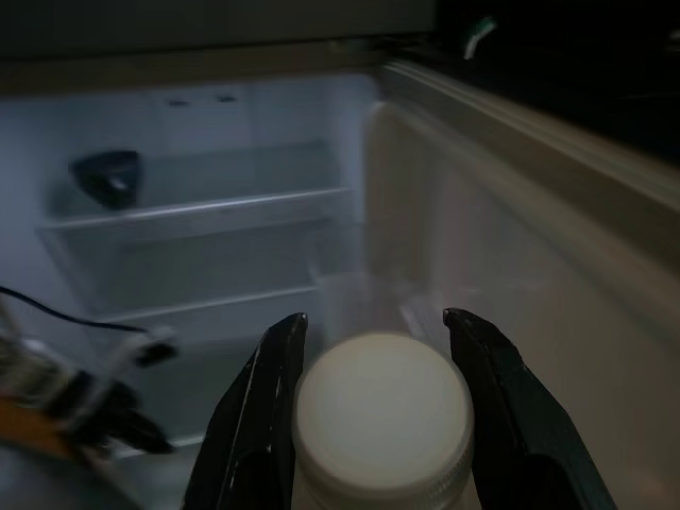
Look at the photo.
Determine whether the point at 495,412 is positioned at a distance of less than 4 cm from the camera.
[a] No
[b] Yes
[a] No

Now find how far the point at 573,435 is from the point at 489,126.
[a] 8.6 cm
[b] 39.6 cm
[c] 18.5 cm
[c] 18.5 cm

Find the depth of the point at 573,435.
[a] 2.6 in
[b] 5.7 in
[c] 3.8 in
[a] 2.6 in

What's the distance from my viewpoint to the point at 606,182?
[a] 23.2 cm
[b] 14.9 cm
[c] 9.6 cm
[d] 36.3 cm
[b] 14.9 cm

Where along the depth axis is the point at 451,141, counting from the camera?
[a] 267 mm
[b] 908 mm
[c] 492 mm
[a] 267 mm

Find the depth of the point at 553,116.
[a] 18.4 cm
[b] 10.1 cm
[a] 18.4 cm

